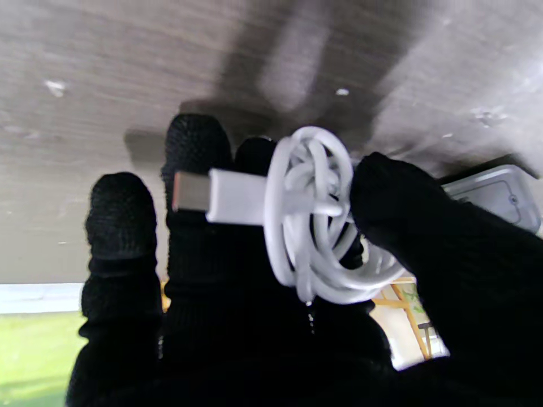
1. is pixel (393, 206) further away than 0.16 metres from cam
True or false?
false
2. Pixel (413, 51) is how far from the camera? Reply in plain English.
The depth is 0.069 metres.
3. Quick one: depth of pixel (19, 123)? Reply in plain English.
It's about 0.075 metres away.
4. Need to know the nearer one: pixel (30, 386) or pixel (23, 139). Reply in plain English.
That's pixel (23, 139).
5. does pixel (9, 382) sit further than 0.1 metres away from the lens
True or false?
true
